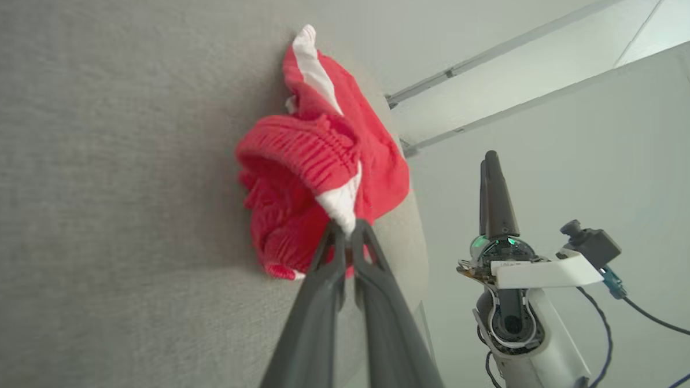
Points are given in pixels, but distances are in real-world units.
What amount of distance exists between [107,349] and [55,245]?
5.2cm

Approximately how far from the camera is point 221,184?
0.669ft

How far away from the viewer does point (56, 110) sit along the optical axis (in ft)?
0.427

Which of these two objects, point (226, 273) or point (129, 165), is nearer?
point (129, 165)

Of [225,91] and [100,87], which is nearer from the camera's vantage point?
[100,87]

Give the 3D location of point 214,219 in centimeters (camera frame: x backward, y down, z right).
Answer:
(-19.1, 1.7, -8.7)

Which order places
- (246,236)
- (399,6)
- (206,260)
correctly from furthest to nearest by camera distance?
(399,6) → (246,236) → (206,260)

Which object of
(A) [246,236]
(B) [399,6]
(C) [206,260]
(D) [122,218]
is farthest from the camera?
(B) [399,6]

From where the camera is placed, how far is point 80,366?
11.4cm

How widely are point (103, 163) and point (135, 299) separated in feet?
0.230

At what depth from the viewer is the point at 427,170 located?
3.968ft

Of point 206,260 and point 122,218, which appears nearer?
point 122,218

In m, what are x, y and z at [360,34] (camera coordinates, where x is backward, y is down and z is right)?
(-0.916, -0.507, 0.050)

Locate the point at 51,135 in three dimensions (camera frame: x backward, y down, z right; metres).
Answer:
(-0.126, -0.027, -0.132)

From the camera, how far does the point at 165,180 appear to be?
0.169 meters

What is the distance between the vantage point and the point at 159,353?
0.143 meters

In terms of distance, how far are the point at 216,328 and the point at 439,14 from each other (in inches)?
40.96

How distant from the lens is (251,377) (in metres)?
0.187

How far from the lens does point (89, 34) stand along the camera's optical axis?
15.5 cm

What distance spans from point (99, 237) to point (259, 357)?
0.129 metres

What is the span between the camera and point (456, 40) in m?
1.003

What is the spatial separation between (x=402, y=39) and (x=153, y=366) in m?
1.065

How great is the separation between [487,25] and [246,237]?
1115 mm
